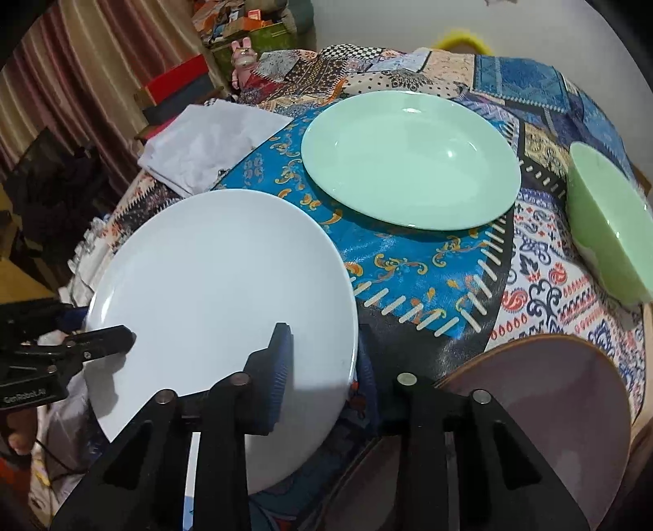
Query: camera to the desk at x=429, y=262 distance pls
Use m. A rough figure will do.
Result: I'd say 0.13 m.
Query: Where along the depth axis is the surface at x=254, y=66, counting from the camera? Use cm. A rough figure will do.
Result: The camera is 64 cm from the surface at x=254, y=66.
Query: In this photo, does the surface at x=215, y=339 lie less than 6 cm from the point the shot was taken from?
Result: No.
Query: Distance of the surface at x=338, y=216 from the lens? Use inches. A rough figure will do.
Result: 6 in or so.
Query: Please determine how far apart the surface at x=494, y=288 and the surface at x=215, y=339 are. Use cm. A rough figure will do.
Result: They're about 16 cm apart.
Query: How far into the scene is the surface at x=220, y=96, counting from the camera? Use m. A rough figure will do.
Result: It's 0.77 m away.
